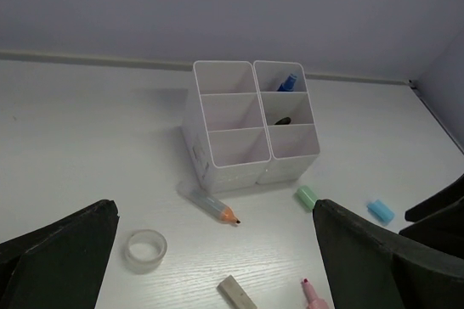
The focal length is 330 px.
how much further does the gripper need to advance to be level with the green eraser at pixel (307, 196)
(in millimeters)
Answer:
About 224 millimeters
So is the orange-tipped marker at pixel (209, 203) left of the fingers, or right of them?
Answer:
Left
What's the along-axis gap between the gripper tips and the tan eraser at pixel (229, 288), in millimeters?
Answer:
About 67 millimeters
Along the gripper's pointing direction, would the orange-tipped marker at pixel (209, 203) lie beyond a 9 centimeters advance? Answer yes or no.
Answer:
Yes
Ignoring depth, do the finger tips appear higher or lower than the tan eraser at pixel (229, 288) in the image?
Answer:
Higher
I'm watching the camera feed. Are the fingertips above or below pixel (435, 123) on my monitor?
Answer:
Below
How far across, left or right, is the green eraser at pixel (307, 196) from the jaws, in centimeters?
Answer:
Right 13.6 centimeters
